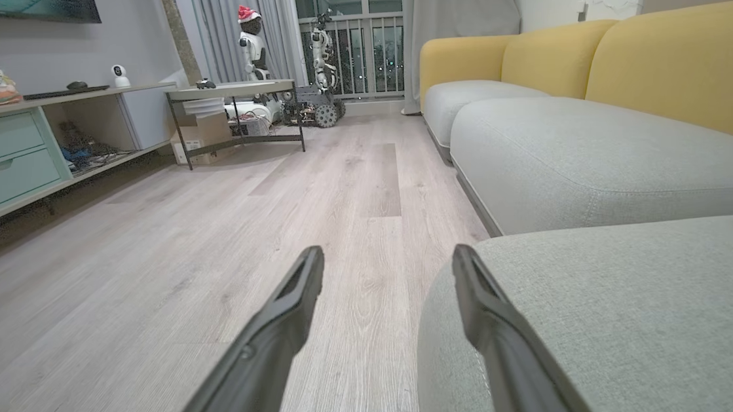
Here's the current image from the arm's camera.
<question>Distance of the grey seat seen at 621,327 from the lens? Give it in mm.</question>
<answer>About 237 millimeters from the camera.</answer>
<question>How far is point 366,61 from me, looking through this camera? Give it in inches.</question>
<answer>Its depth is about 139 inches.</answer>
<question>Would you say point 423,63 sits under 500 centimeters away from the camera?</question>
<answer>yes</answer>
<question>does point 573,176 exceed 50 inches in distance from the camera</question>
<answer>no</answer>
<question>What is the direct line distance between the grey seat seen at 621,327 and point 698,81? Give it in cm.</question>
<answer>About 107 centimeters, straight-line.</answer>
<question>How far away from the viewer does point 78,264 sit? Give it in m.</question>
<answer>1.14 meters, roughly.</answer>
